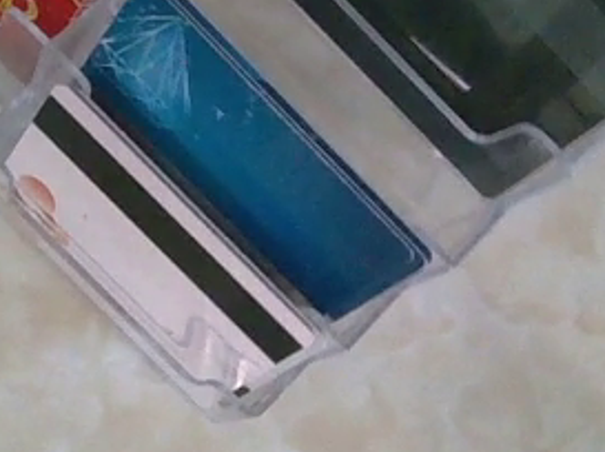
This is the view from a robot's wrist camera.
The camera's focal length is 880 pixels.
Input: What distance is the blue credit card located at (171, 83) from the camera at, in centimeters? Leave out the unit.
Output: 19.9
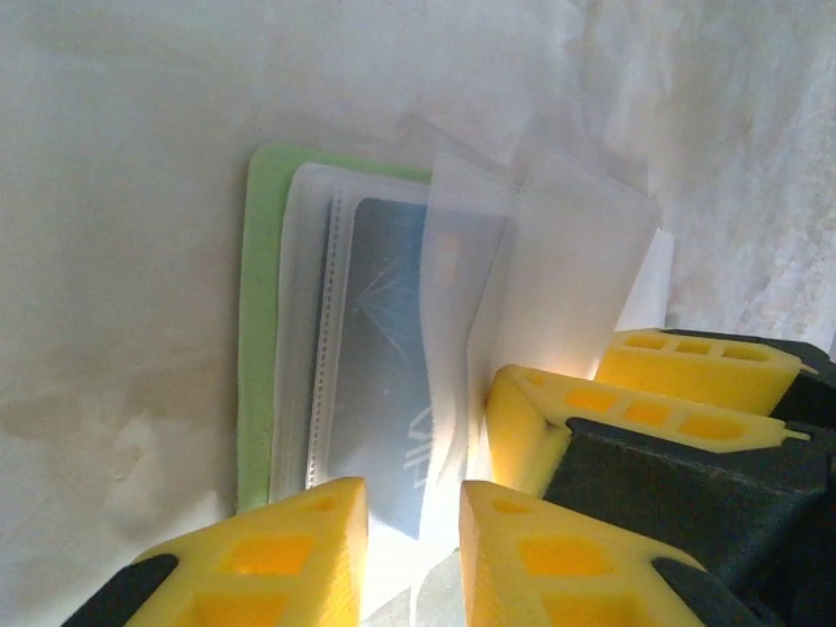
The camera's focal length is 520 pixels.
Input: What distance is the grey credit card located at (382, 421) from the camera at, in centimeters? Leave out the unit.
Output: 11.6
